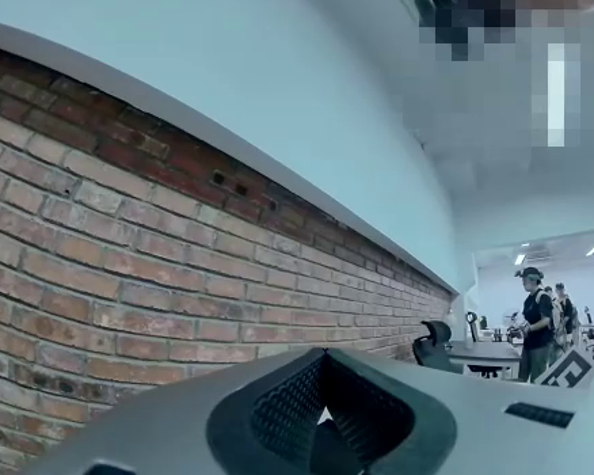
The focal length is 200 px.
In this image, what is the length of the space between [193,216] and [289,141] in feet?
1.168

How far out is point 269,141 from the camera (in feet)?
1.847

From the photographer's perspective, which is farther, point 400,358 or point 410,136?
point 410,136

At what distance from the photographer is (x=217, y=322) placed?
0.523 m

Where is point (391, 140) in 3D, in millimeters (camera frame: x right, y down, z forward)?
(636, -691, 1260)

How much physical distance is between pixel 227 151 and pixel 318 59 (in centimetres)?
73.3

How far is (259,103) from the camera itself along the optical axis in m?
0.560

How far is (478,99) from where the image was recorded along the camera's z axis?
5.140ft

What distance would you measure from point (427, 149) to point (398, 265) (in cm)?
159.9

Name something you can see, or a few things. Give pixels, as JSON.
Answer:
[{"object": "brick wall", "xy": [63, 254]}]

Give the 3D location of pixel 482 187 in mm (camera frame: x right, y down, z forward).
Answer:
(3147, -919, 2634)

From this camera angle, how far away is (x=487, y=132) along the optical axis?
1793 millimetres

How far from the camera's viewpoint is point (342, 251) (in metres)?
0.917

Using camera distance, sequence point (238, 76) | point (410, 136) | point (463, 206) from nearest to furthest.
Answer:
point (238, 76) → point (410, 136) → point (463, 206)

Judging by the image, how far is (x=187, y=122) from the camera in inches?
18.59

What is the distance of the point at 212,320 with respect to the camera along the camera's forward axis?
515 millimetres

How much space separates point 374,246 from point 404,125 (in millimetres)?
1320

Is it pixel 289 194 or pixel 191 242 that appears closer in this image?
pixel 191 242
